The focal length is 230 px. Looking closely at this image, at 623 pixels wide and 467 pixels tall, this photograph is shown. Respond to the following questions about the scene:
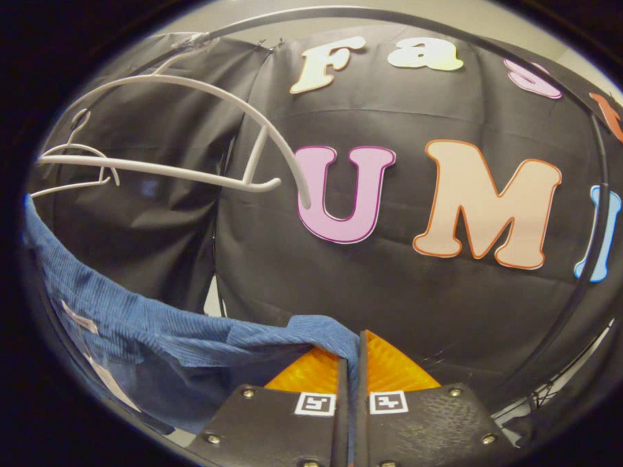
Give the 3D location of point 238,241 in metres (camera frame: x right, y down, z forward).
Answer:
(-0.265, 0.028, 0.754)

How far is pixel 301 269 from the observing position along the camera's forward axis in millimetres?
623

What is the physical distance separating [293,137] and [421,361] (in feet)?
2.788

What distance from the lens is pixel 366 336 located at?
4.72 inches

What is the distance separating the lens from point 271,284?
688 millimetres

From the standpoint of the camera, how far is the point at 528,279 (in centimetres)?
30.7

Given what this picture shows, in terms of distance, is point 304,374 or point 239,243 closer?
point 304,374

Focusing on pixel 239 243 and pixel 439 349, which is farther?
pixel 239 243

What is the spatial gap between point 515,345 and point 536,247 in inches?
12.80

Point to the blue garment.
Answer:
[139,327]

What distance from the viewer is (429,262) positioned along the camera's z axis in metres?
0.441

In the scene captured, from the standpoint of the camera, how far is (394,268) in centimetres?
48.6

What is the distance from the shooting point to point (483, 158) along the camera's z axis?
33.6 centimetres

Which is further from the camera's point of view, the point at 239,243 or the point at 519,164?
the point at 239,243

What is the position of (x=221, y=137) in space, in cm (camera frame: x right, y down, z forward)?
(-34.8, -40.0, 68.8)

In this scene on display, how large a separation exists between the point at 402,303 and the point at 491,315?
0.798 ft

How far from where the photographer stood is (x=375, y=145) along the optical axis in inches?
18.92

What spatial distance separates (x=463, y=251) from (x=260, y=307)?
2.193ft
